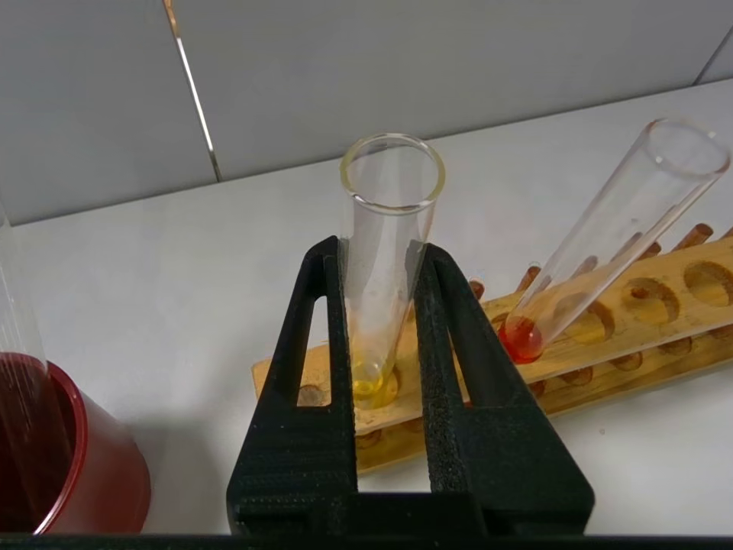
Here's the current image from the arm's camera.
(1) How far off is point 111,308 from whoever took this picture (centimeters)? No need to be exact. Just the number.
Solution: 30
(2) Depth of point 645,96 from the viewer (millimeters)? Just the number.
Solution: 439
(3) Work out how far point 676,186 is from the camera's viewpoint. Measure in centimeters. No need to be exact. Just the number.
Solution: 11
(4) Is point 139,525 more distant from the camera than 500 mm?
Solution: no
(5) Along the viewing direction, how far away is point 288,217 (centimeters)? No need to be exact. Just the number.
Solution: 35
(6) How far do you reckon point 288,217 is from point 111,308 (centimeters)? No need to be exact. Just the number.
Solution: 13
